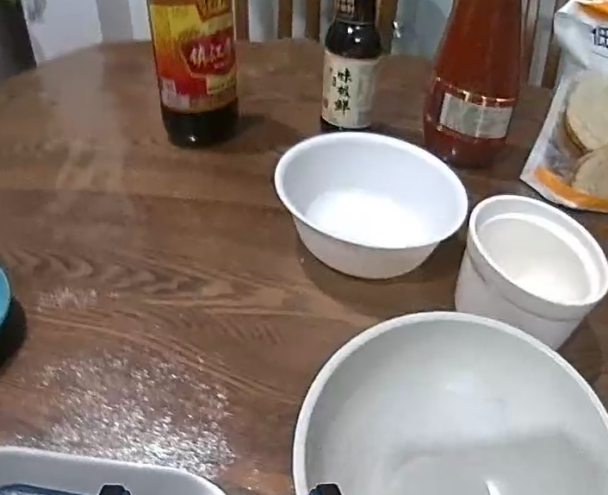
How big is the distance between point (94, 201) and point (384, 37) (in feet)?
3.19

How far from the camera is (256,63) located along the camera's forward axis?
1.872 ft

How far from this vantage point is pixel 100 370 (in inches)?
10.34

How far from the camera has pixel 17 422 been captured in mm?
234

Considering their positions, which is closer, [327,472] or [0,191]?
[327,472]

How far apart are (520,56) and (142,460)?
0.39 meters

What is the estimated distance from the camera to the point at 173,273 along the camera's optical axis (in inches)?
12.60

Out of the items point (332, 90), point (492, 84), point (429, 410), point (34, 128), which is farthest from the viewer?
point (34, 128)

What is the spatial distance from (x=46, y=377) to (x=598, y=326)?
345 millimetres

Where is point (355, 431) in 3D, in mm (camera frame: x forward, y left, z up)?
(216, -23, -77)

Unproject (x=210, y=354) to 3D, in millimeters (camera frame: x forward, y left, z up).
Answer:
(277, 50, -57)

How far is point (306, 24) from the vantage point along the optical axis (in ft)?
4.00

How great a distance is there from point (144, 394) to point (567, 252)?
0.825 feet

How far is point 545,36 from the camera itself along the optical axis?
1115 millimetres

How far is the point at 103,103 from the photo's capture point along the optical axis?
0.50 metres

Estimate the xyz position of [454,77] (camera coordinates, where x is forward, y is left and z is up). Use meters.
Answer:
(0.387, -0.117, 0.134)

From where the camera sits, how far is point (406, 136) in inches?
18.31

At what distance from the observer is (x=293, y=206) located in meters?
0.30

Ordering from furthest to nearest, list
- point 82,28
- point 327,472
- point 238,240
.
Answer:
point 82,28, point 238,240, point 327,472

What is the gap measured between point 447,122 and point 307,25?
0.93m

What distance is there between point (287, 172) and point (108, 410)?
0.574 feet

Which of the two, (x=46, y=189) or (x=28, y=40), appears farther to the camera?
(x=28, y=40)

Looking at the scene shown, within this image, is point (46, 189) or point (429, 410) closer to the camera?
point (429, 410)
